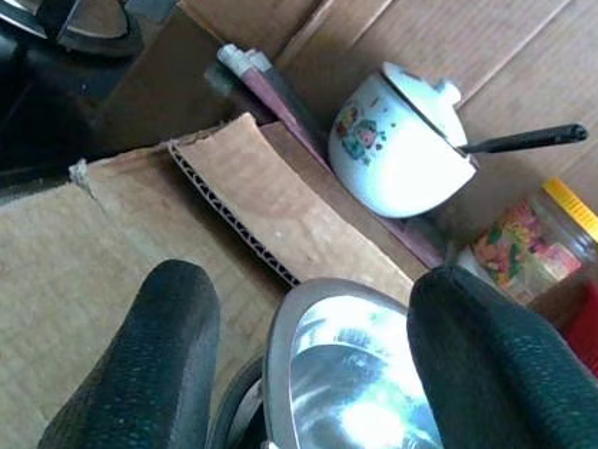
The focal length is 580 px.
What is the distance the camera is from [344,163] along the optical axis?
0.483m

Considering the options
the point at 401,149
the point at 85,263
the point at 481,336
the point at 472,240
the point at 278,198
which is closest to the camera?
the point at 481,336

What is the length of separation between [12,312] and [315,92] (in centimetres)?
47.9

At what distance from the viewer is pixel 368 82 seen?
48.5 cm

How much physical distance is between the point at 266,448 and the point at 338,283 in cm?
7.8

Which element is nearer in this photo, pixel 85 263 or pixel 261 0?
pixel 85 263

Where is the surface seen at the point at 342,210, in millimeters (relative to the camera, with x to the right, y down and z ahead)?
(32, -10, 441)

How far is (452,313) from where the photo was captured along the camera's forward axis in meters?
0.089

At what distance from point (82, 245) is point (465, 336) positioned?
0.463 feet

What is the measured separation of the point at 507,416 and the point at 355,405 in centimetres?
11.2

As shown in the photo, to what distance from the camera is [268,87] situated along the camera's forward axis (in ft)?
1.639

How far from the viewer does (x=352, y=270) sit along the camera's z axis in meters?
0.338

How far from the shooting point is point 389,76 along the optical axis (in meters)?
0.474

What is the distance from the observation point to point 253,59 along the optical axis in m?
0.548

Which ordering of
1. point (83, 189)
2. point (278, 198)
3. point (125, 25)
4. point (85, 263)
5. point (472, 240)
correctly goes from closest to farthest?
point (85, 263) < point (83, 189) < point (278, 198) < point (125, 25) < point (472, 240)

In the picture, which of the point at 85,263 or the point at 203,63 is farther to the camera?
the point at 203,63

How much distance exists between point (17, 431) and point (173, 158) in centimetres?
15.1

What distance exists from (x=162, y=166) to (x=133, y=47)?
0.140 metres

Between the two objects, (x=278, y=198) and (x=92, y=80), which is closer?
(x=92, y=80)

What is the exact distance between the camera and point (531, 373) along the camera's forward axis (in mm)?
68

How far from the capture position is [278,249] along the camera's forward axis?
0.279m

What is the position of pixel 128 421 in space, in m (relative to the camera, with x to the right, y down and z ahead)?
(-0.018, 0.021, 0.060)

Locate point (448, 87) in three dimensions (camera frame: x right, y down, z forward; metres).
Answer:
(0.124, -0.114, 0.498)
